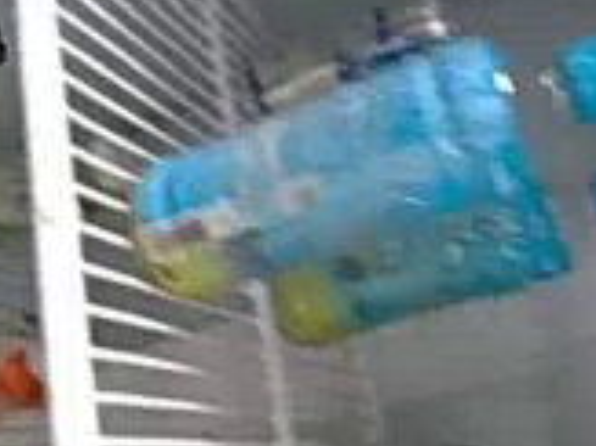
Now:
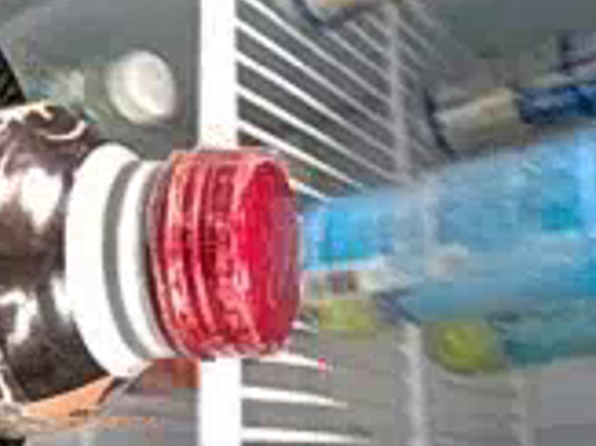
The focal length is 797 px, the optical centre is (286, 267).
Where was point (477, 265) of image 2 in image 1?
[328, 193]
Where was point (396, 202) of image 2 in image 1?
[236, 147]
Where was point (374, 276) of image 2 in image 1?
[222, 221]
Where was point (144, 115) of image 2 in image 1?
out of view
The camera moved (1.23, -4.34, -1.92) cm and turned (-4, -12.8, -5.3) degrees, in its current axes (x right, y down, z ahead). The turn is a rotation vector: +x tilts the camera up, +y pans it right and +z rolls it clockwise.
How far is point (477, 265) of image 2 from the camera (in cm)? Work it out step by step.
In image 1: (328, 193)
Lens distortion: small
Without the rotation = (328, 193) rotated by (4, 12.8, 5.3) degrees = (523, 145)
Disparity in y = 145 - 265 = -120 px
Pixels from centre = 145 - 267 = -122 px
Depth = (focal length · move down - pixels from centre · move ahead) / disparity = (797 · (-4.34) - (-122) · (-1.92)) / (-120) = (-3458.98 - 234.24) / (-120) = -3693.22 / (-120) = 30.8 cm
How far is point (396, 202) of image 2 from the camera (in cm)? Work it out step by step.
In image 1: (236, 147)
Lens distortion: small
Without the rotation = (236, 147) rotated by (4, 12.8, 5.3) degrees = (430, 91)
Disparity in y = 91 - 202 = -111 px
Pixels from centre = 91 - 267 = -176 px
Depth = (focal length · move down - pixels from centre · move ahead) / disparity = (797 · (-4.34) - (-176) · (-1.92)) / (-111) = (-3458.98 - 337.92) / (-111) = -3796.9 / (-111) = 34.2 cm
